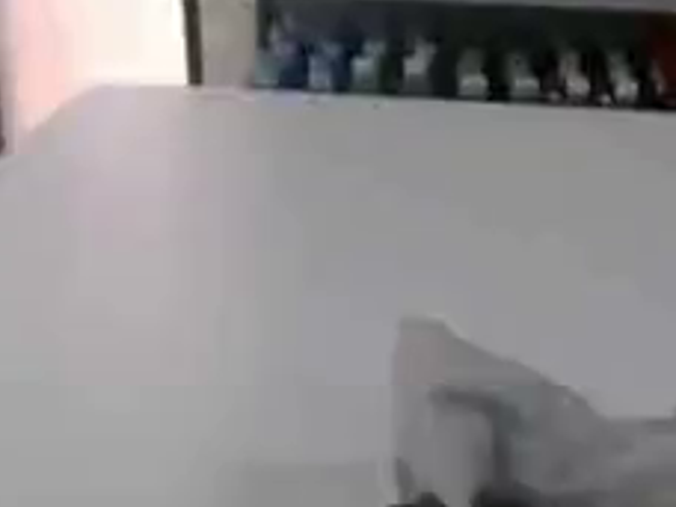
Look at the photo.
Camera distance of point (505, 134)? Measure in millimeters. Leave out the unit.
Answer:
569
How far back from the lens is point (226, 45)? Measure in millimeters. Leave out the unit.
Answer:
1363
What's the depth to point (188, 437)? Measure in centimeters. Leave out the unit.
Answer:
32
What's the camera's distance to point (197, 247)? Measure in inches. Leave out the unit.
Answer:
17
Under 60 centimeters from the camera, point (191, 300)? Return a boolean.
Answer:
true
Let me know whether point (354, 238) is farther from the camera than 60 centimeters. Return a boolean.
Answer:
false
